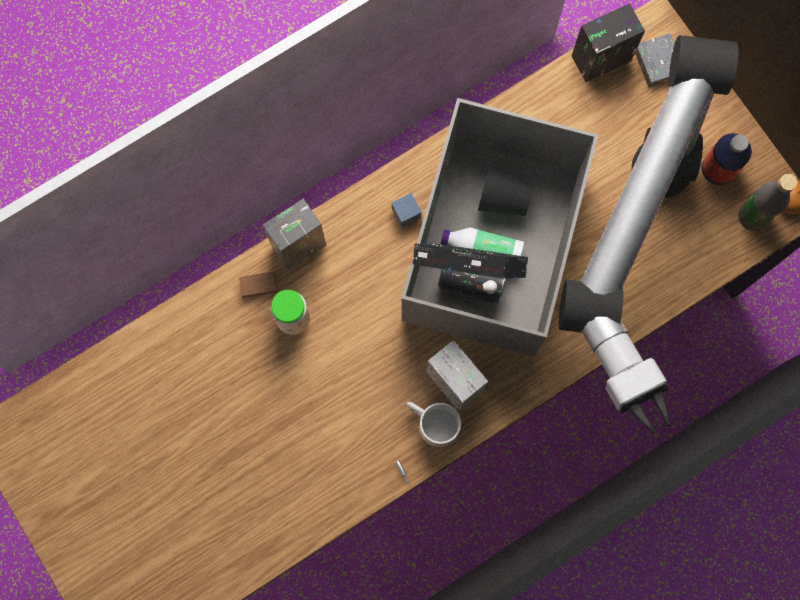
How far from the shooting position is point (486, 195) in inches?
94.99

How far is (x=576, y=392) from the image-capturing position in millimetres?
3185

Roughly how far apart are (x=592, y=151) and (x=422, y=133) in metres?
1.081

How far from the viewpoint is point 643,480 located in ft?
7.174

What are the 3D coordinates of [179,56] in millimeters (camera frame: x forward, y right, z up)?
(3361, -575, 636)

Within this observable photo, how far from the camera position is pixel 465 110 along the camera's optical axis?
2342 mm

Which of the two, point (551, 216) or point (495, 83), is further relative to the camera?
point (495, 83)

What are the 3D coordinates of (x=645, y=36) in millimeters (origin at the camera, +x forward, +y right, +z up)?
(2565, 489, 525)

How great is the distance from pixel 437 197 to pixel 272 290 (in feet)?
1.177

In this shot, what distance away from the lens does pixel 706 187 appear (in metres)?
2.503

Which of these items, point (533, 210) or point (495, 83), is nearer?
point (533, 210)

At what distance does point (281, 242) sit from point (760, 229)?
0.923 meters

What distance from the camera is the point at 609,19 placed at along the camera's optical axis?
241.1 centimetres

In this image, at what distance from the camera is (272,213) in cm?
327.7

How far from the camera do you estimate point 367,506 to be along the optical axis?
2.383 m

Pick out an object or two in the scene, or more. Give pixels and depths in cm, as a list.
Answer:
- box [607,42]: 240.2 cm

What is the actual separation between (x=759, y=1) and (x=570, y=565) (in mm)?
1458

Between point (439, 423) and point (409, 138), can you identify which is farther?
point (409, 138)
